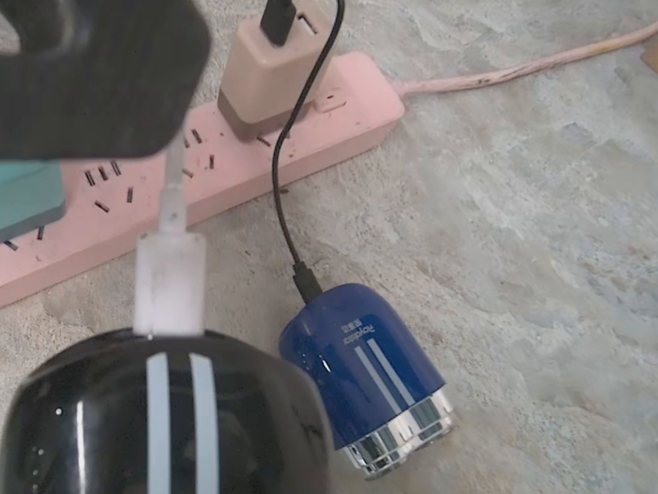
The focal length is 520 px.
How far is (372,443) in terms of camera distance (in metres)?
0.22

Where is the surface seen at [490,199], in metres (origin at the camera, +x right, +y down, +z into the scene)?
(0.081, -0.024, 0.332)

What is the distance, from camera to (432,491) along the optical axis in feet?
0.82

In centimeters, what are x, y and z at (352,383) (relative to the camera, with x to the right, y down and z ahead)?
(0.7, 5.2, 22.2)

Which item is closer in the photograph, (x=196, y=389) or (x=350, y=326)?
(x=196, y=389)

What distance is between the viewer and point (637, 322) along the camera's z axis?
13.09 inches

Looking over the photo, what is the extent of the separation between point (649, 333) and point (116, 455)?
0.32 meters

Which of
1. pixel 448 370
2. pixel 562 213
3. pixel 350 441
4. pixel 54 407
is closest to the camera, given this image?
pixel 54 407

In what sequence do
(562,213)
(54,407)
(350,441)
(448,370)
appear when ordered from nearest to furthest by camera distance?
(54,407), (350,441), (448,370), (562,213)

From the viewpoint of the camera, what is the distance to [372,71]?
0.30 meters

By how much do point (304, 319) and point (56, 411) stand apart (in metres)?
0.17

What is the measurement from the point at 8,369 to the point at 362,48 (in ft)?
0.88

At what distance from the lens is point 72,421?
66mm

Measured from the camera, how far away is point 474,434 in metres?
0.27

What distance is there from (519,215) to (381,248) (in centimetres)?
8.5

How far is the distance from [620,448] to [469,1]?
261mm

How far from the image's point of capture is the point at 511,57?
1.268 feet

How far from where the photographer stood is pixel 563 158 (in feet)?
1.19

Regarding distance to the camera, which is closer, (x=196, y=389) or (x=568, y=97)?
(x=196, y=389)

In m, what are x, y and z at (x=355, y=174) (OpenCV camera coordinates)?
(0.010, -0.036, 0.306)

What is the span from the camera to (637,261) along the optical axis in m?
0.35

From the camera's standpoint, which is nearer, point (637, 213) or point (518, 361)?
point (518, 361)

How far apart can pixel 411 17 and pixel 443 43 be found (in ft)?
0.08
